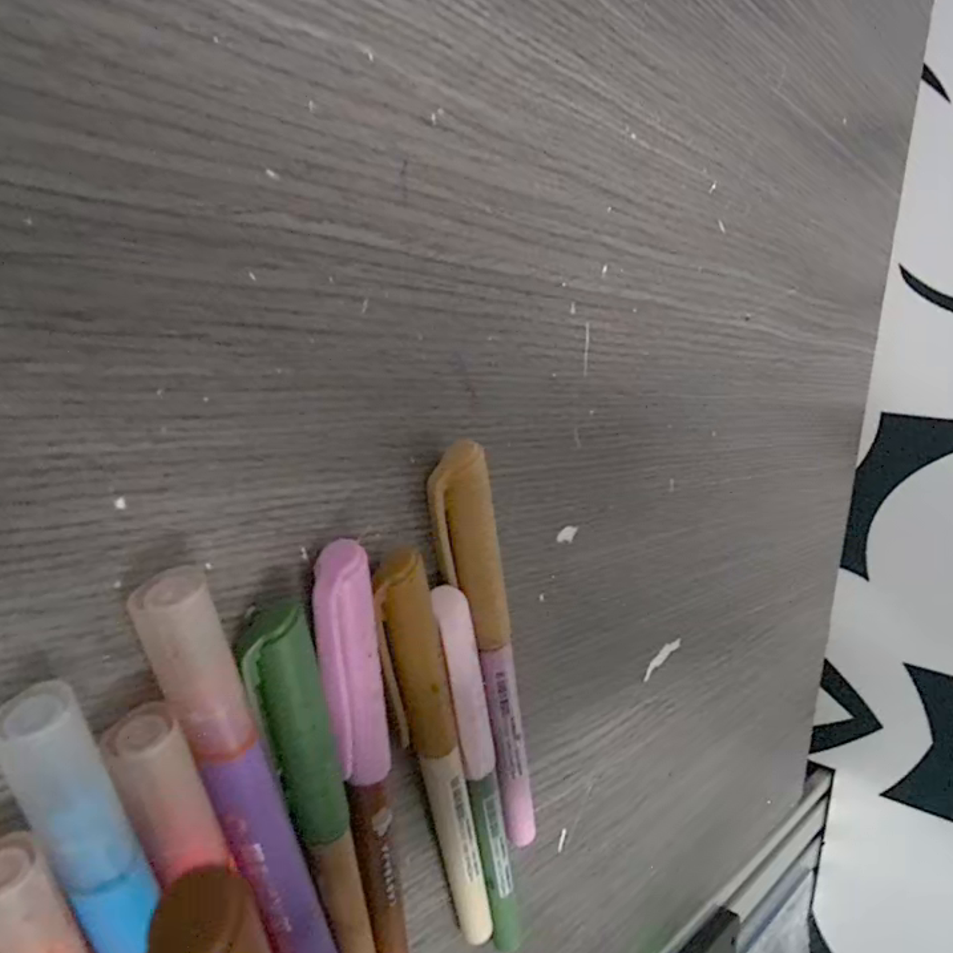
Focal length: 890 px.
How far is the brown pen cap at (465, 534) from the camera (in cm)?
24.8
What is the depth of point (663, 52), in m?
0.297
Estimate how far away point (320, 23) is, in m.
0.180
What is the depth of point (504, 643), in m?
0.263
